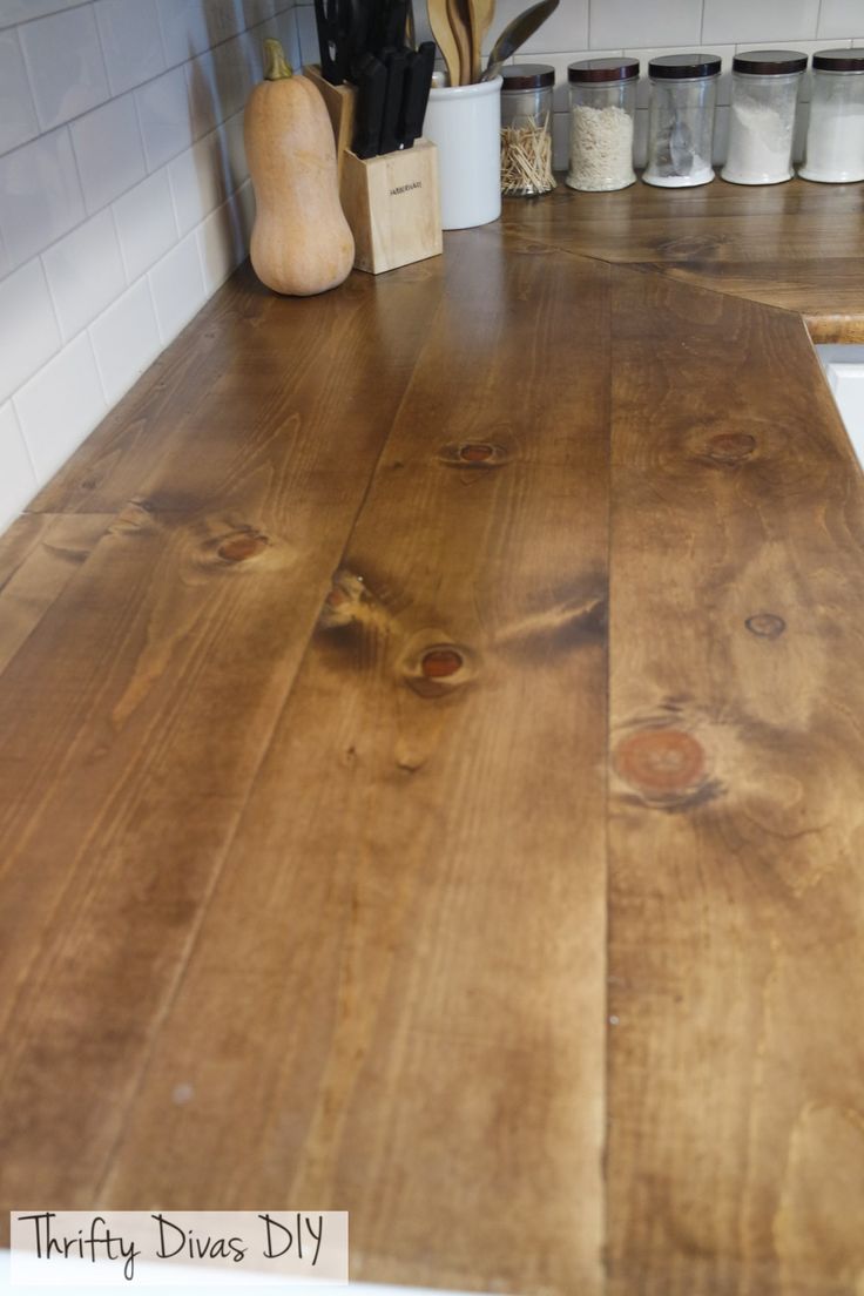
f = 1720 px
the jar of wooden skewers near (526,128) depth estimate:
208.4 centimeters.
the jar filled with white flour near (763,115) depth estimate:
205.2 centimeters.
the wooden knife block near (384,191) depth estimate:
183.7 centimeters.
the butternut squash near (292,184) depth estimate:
175.2 centimeters.
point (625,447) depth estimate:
149.5 centimeters.
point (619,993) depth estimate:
108.9 centimeters.
